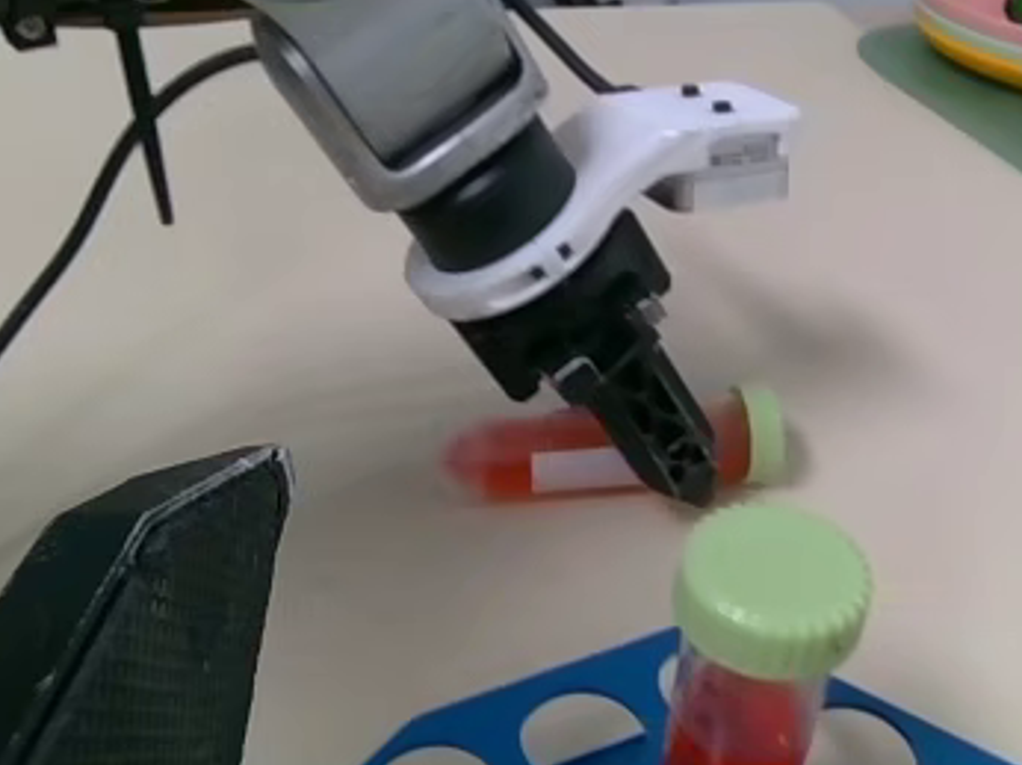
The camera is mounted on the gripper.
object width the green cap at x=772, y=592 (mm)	30
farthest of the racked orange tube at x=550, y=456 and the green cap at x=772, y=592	racked orange tube
